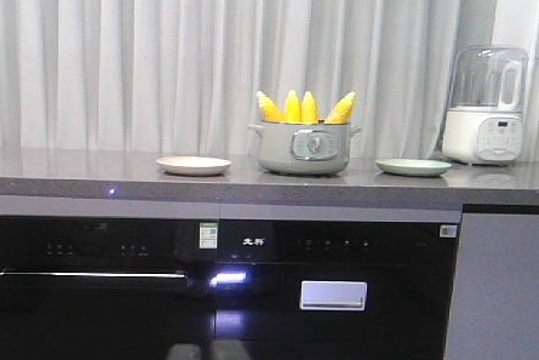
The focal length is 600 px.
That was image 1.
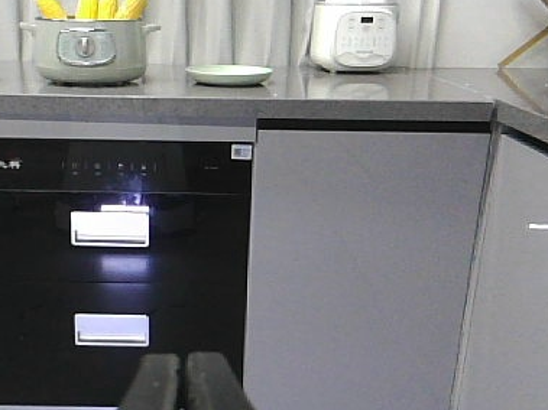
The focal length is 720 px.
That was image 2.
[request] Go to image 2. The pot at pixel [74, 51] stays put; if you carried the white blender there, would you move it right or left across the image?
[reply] Left.
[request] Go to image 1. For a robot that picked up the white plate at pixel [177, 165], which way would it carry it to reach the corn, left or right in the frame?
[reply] Right.
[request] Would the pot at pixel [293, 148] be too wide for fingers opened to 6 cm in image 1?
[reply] Yes.
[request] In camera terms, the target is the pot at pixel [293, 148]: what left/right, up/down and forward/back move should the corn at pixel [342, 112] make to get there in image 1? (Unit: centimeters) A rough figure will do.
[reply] Left: 14 cm, then down: 10 cm, then back: 8 cm.
